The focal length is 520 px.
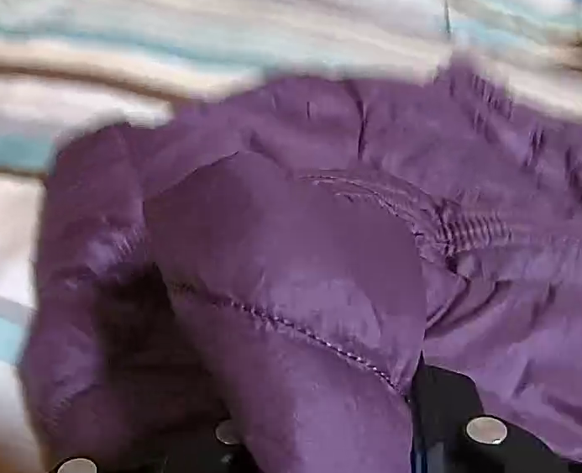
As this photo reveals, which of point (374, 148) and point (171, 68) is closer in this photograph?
point (374, 148)

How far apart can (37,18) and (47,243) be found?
23.7cm

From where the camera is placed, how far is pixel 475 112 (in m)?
0.272

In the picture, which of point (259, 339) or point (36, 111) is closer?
point (259, 339)

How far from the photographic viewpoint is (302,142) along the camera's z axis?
22.2 centimetres

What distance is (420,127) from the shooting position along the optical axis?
0.826 ft

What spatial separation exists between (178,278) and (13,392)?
9.4cm

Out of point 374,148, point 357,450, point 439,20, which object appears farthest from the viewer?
point 439,20

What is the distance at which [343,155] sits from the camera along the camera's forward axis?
0.739ft

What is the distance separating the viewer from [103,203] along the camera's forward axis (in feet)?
0.550

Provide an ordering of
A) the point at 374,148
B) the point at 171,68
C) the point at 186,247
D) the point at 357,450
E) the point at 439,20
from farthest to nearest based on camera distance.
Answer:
the point at 439,20, the point at 171,68, the point at 374,148, the point at 186,247, the point at 357,450

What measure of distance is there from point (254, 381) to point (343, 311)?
0.070 feet

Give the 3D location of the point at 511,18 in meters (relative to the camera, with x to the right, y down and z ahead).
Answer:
(0.411, -0.414, 0.853)

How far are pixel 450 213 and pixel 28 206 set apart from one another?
175 millimetres

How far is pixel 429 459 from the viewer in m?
0.077

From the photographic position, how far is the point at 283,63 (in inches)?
13.21

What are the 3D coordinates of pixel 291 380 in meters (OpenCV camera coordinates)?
(0.000, 0.024, 0.084)

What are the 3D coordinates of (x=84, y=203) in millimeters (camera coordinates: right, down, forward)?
(-73, -11, 171)

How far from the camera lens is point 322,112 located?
24.4cm

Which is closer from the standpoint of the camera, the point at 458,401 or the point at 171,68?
the point at 458,401

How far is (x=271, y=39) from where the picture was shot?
35.5 cm

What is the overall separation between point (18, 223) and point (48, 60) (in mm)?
129

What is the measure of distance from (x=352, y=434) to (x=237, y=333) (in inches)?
1.04
